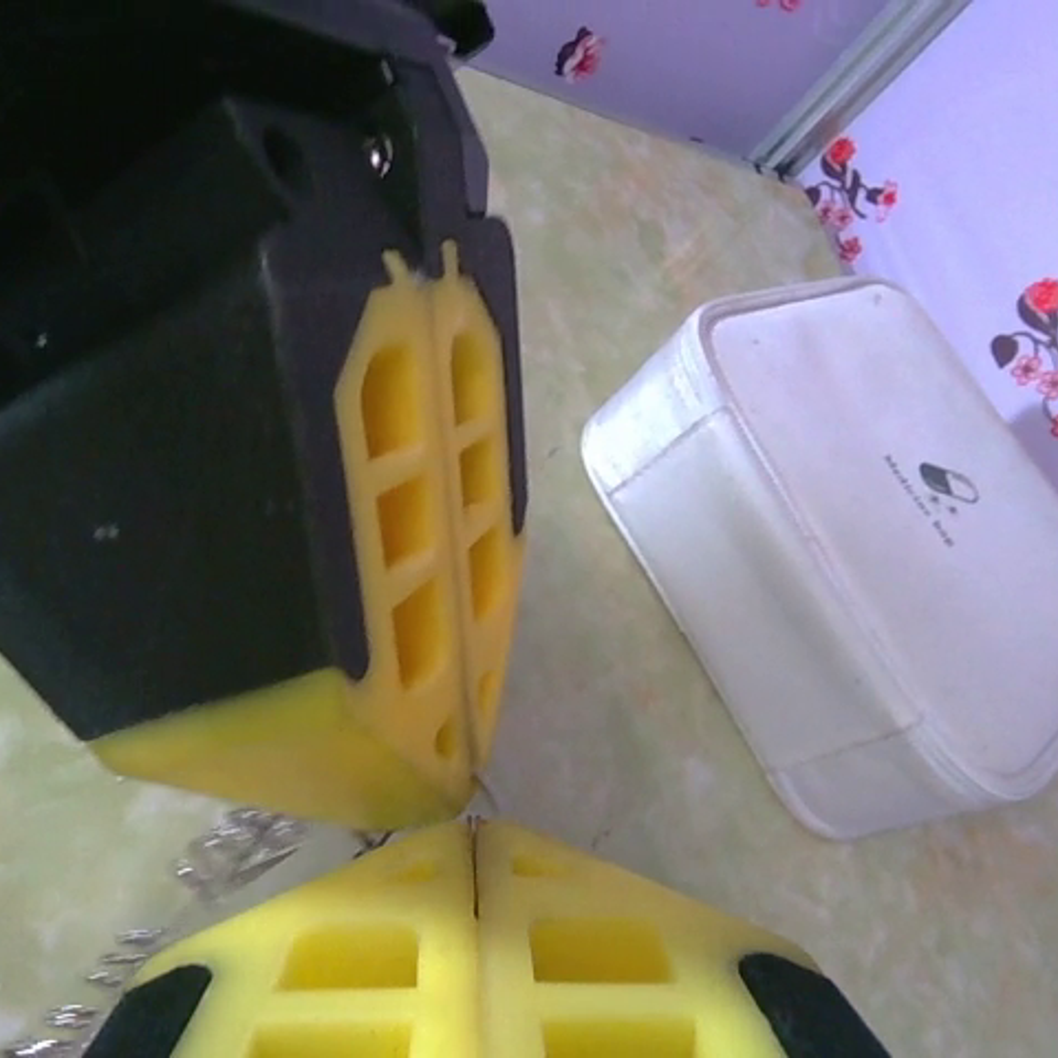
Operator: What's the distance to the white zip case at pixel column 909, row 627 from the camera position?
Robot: 14.4 inches
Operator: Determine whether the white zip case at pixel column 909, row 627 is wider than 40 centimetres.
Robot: No
